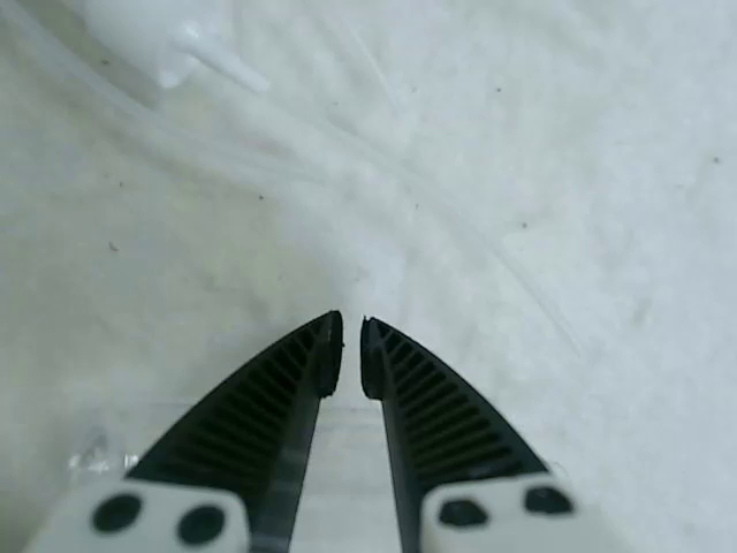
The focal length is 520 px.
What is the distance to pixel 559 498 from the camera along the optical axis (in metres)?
0.080

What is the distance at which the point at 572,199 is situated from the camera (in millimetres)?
165

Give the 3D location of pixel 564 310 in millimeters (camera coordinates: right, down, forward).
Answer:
(61, 11, 168)

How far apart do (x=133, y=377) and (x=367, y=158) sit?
9.1cm

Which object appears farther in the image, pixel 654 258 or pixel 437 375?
pixel 654 258

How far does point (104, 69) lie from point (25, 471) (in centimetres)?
11.2

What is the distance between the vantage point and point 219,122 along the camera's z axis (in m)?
0.142

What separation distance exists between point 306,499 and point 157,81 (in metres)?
0.127

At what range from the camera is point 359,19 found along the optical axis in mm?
148

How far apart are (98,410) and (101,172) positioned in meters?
0.066

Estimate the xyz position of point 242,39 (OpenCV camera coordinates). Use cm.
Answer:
(-3.7, -6.4, 14.2)

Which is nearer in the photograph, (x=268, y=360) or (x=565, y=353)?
(x=268, y=360)

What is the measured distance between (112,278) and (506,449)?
4.42 inches

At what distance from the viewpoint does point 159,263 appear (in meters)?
0.142

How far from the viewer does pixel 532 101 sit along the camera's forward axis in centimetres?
15.9

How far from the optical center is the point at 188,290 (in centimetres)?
14.5

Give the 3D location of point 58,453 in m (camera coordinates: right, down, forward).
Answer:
(-0.090, 0.050, 0.146)

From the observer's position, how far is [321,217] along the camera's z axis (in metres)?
0.150

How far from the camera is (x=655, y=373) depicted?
17.7 cm

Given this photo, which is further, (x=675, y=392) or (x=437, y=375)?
(x=675, y=392)

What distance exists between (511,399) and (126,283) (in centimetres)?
12.1
